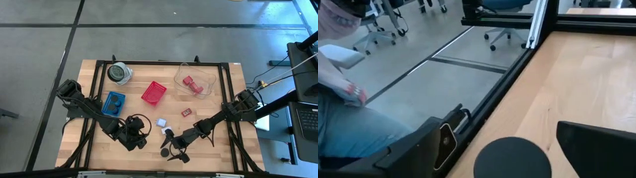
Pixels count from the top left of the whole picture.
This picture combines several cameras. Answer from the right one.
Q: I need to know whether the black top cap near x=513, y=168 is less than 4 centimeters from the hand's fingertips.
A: yep
